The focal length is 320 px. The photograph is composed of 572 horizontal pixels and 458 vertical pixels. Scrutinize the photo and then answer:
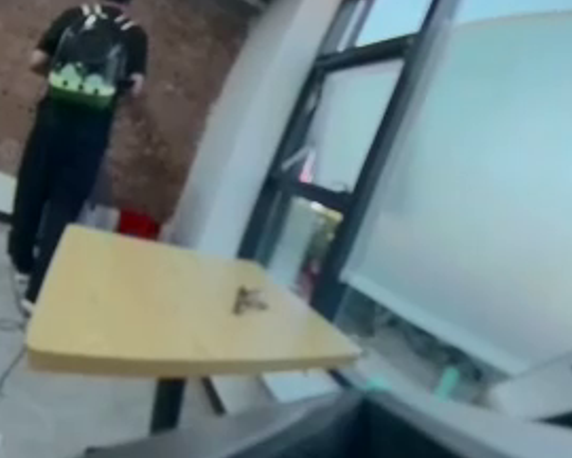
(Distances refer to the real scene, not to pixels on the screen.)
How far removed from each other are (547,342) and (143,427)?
1460 mm

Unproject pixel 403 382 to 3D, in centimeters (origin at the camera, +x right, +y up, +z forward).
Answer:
(45.8, -63.5, 116.1)

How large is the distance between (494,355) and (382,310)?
553mm

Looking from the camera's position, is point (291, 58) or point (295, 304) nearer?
point (295, 304)

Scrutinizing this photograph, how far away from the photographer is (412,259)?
46.01 inches

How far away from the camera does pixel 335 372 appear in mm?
1243

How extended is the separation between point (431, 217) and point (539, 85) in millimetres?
643

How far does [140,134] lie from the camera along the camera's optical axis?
112.76 inches

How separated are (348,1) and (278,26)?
55.4 cm

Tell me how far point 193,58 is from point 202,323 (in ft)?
9.78

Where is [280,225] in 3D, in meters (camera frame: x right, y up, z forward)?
(-0.040, 0.023, 2.281)

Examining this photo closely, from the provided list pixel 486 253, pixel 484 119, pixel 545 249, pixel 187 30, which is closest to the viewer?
pixel 545 249

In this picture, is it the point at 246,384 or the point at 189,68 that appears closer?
the point at 246,384

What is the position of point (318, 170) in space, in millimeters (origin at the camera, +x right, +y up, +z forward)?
(195, 359, 1942)

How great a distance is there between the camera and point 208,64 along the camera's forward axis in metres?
2.96

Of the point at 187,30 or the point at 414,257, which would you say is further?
the point at 187,30

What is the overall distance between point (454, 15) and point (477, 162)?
0.86m

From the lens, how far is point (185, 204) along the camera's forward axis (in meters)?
2.84

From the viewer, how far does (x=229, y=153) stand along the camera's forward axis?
2130 mm

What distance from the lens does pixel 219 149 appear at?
2.39 meters

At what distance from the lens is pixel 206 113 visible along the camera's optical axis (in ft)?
10.11

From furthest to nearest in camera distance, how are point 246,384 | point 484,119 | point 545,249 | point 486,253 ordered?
point 246,384, point 484,119, point 486,253, point 545,249

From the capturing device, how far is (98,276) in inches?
25.55
